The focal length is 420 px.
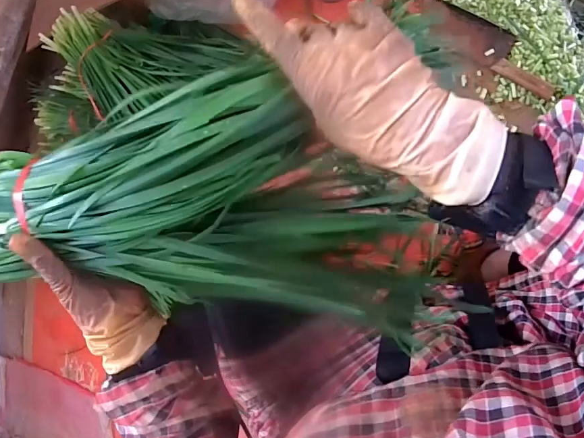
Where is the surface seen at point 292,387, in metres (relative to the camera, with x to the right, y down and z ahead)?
(-0.001, 0.191, 0.446)

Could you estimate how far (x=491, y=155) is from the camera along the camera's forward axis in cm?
22.0

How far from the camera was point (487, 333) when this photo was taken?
0.379m

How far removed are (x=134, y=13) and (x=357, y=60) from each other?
3.119 ft

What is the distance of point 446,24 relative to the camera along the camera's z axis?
691 mm

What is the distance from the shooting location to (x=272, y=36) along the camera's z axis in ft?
0.816

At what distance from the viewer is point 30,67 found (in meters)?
1.013

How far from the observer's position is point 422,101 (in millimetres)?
232

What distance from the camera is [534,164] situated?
0.715ft

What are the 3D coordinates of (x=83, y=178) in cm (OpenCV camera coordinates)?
(-13.9, -2.6, 25.1)

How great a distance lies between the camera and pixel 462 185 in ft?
0.755

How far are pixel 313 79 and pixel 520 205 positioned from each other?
0.483 feet

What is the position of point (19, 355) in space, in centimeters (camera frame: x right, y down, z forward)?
(-77.7, 38.8, 95.1)

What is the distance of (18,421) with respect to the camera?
0.915 metres
